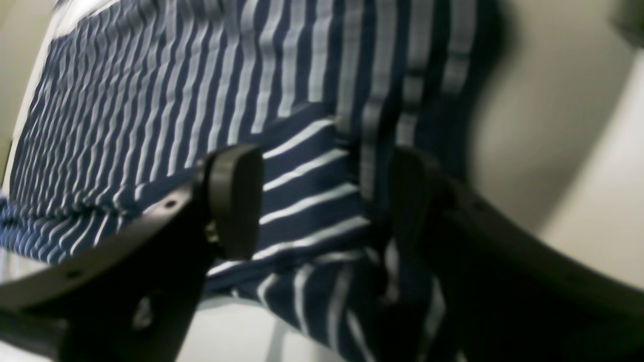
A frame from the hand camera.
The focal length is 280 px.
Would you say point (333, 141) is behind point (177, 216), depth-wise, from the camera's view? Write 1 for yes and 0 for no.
1

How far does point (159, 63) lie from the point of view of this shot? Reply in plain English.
Seen from the camera, point (159, 63) lies at a depth of 325 mm.

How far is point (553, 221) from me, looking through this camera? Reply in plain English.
By my estimate, point (553, 221) is 143 mm from the camera.

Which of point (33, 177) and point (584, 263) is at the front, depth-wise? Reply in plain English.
Comparing how far point (33, 177) and point (584, 263) are from the camera, the nearer is point (584, 263).

